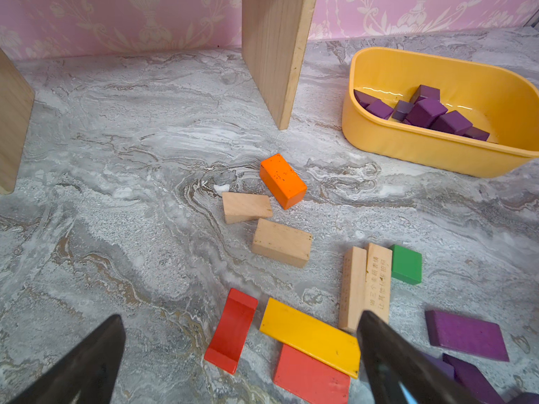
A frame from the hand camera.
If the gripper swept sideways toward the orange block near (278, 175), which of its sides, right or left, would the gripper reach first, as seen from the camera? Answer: left
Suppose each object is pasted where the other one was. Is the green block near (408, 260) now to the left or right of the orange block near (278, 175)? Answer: left
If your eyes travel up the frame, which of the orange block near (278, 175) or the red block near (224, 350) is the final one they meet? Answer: the orange block
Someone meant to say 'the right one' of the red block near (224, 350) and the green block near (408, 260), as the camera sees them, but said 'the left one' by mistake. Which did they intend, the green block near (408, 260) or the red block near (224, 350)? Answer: the green block
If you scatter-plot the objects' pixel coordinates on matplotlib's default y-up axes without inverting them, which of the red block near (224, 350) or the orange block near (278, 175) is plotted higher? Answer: the red block
